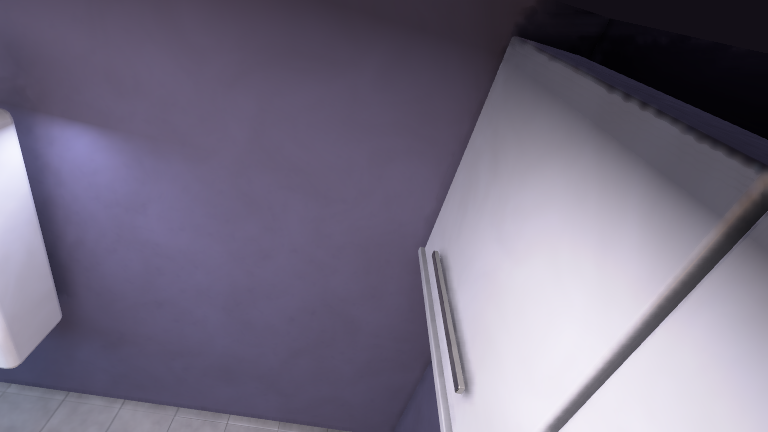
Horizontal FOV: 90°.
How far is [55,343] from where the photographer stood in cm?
219.3

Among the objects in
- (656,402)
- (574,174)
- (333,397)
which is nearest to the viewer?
(656,402)

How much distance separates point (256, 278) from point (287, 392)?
956 millimetres

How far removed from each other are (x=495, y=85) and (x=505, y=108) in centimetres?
17.4

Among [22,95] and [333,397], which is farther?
[333,397]

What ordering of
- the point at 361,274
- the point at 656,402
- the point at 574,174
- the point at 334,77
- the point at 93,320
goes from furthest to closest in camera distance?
the point at 93,320 > the point at 361,274 > the point at 334,77 > the point at 574,174 > the point at 656,402

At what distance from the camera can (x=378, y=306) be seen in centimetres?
204.3

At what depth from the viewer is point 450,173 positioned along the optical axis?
162.4cm

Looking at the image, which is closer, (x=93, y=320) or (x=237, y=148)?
(x=237, y=148)

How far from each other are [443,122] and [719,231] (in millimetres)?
1116

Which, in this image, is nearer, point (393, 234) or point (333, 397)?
point (393, 234)

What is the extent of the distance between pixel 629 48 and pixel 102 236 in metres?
2.226

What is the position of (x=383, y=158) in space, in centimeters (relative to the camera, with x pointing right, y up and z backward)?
(-0.2, 23.5, -158.6)

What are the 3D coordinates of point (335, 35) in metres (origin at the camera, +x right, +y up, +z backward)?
(-0.167, 0.623, -1.337)

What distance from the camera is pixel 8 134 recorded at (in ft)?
4.459

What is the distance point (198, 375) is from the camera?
2355 mm

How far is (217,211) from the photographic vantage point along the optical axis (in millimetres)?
1722

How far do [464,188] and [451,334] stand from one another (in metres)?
0.526

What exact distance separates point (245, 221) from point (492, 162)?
44.26 inches

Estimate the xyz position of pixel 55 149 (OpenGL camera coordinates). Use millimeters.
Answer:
(-1323, 268, -1561)

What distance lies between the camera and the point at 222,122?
1502mm

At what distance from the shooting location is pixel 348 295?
1.999 m

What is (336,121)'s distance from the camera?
59.11 inches
